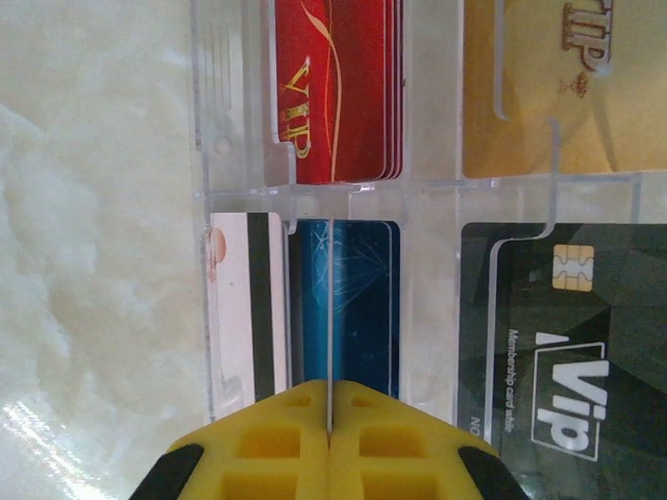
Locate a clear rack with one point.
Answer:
(427, 188)

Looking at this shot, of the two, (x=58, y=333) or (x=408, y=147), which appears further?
(x=408, y=147)

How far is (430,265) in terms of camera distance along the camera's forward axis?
18.8cm

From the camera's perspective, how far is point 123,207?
0.506ft

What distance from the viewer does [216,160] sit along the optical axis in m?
0.161

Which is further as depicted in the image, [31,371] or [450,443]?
[31,371]

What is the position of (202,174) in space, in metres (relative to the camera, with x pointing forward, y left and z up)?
(0.160, 0.048, 0.031)

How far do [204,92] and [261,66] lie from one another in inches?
0.96

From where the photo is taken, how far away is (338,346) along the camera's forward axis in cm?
10.0

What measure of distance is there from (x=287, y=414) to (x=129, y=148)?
12.4cm

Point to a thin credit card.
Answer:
(328, 314)

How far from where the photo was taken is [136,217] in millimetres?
156

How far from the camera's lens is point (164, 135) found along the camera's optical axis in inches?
6.11

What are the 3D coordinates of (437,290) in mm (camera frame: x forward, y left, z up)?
(190, -51, -17)

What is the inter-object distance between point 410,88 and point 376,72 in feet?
0.231

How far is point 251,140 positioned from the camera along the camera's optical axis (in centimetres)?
16.3

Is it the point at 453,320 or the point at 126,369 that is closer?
the point at 126,369

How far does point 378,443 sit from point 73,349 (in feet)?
0.442

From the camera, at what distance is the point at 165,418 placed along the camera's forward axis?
0.545 feet
